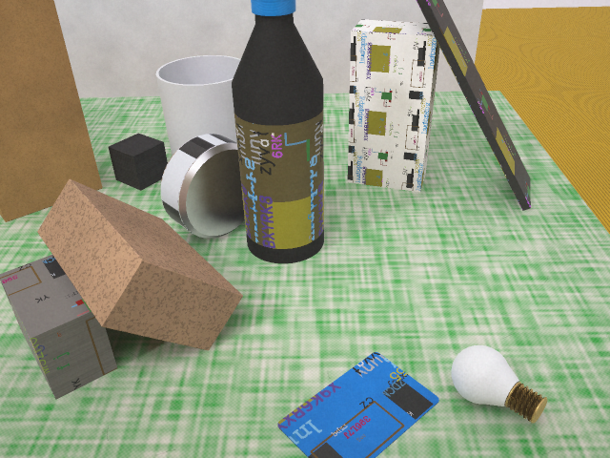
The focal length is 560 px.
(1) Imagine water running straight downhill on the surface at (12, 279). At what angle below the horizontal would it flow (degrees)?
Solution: roughly 0 degrees
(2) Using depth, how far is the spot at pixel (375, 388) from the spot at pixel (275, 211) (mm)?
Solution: roughly 153 mm
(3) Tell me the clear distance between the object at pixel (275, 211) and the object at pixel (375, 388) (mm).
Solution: roughly 113 mm
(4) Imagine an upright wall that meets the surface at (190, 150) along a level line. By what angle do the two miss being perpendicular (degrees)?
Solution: roughly 22 degrees
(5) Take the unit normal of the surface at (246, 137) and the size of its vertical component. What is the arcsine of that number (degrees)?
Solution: roughly 0 degrees
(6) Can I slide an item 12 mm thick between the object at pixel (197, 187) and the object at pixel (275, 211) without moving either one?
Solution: nope
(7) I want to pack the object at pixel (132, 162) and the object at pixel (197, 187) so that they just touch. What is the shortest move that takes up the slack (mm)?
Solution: roughly 92 mm
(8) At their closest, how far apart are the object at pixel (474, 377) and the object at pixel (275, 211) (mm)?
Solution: roughly 156 mm
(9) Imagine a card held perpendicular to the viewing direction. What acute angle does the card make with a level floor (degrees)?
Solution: roughly 56 degrees
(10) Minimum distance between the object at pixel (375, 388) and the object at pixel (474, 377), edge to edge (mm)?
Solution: roughly 12 mm
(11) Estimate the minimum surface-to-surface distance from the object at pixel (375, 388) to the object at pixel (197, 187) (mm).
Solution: roughly 179 mm
